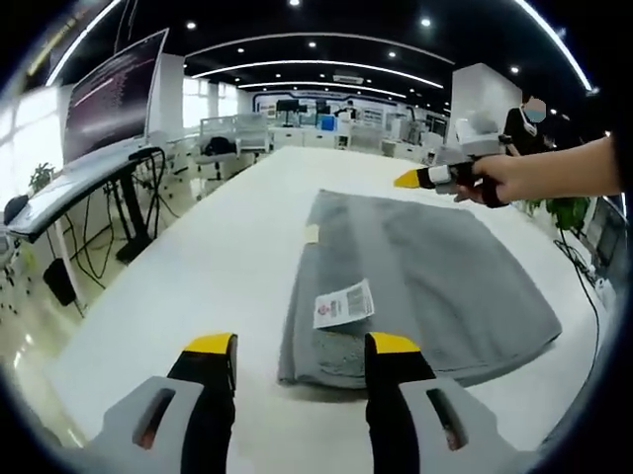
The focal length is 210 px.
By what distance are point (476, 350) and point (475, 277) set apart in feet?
0.382

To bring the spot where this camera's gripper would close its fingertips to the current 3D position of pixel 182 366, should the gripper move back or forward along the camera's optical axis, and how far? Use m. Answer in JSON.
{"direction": "back", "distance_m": 0.059}

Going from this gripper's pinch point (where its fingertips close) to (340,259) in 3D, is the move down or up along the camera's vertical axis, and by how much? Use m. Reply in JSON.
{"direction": "up", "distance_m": 0.030}

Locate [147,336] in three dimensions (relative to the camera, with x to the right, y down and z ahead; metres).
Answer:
(-0.135, 0.079, 0.120)

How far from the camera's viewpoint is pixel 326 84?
15.585 feet

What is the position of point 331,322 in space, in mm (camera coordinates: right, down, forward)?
(15, 61, 148)

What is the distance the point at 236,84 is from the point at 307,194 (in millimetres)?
6768

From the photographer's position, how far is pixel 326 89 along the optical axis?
4.872 metres

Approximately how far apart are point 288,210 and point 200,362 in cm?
27.5

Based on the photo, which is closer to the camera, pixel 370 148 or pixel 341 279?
pixel 341 279

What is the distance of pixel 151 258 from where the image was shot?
20.3 centimetres

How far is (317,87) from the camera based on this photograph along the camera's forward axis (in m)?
4.846

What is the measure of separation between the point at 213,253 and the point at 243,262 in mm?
42

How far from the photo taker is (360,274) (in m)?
0.210

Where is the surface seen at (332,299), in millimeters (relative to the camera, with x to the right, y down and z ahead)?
(17, 48, 167)

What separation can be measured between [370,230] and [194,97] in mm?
5697

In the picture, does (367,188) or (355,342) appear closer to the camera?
(355,342)

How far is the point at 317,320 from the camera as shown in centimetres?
15.6

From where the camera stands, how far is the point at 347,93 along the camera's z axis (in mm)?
4905

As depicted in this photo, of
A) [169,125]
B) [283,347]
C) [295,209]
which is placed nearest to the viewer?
[283,347]

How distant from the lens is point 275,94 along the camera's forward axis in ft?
16.242

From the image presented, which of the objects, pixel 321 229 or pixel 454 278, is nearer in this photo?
pixel 454 278

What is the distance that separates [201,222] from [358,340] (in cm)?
26.3

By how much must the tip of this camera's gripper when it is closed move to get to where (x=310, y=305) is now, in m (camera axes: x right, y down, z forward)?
(0.001, 0.004, 0.046)

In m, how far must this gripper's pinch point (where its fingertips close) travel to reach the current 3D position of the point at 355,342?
0.046

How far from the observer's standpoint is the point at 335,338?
14.4 centimetres

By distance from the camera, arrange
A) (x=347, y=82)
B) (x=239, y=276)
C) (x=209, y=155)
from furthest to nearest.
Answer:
(x=347, y=82) → (x=209, y=155) → (x=239, y=276)
